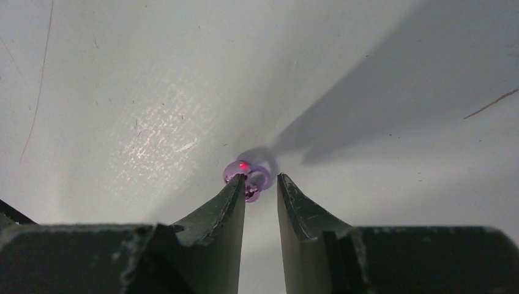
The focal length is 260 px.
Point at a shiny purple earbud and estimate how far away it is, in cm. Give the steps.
Pixel: (240, 166)
Edges: (232, 162), (262, 190)
Size in the image = √((262 - 232)² + (190 - 162)²) = 41 px
Actual size ≈ 2.6 cm
Distance = focal length × actual size / size in the image = 260 × 2.6 / 41 = 16.5 cm
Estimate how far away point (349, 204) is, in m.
0.162
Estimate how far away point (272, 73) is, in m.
0.130
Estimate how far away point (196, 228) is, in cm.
7.3
